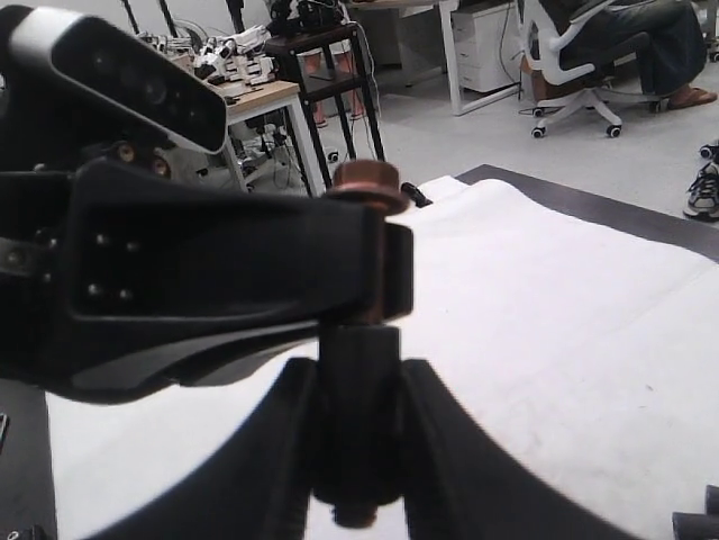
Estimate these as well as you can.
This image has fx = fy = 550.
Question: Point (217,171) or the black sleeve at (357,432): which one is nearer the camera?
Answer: the black sleeve at (357,432)

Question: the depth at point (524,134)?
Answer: Close to 296.2 cm.

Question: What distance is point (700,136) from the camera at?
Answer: 244.9 cm.

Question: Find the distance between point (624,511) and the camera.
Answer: The camera is 33.6 cm from point (624,511).

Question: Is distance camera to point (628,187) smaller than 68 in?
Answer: no

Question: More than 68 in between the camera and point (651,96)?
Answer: yes

